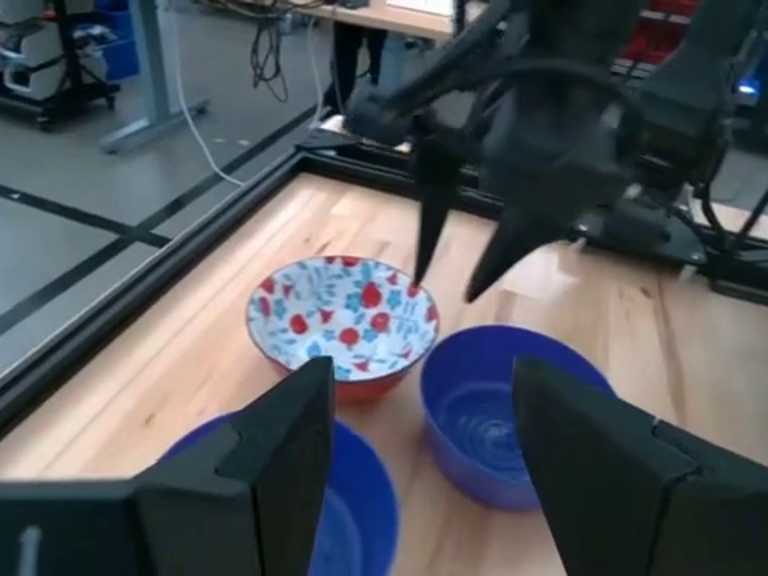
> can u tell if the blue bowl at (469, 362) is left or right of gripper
right
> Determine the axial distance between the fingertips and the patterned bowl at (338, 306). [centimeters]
around 25.7 centimeters
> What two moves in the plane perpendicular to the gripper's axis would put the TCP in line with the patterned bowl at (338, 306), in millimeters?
42 millimeters left and 83 millimeters down
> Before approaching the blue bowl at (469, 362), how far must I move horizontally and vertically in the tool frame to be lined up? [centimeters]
4.9 centimeters right and 10.8 centimeters down
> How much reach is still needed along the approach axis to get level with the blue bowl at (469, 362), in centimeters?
around 21.7 centimeters
